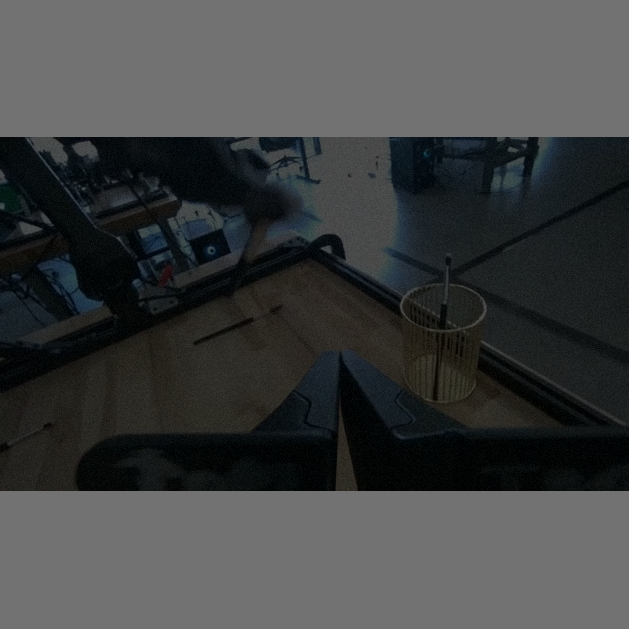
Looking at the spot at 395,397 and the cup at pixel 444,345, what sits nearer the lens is the spot at 395,397.
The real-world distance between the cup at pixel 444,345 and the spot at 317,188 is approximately 406.1 cm.
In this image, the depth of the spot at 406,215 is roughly 287.0 cm.
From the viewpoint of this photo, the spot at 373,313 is 48.7 cm away.
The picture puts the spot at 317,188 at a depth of 403.7 cm.
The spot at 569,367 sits 131.6 cm from the camera.
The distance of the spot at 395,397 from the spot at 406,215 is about 304.6 cm.
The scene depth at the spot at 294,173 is 458.3 cm.
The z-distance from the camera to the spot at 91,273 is 49.3 cm.
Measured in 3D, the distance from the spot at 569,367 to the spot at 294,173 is 415.5 cm.
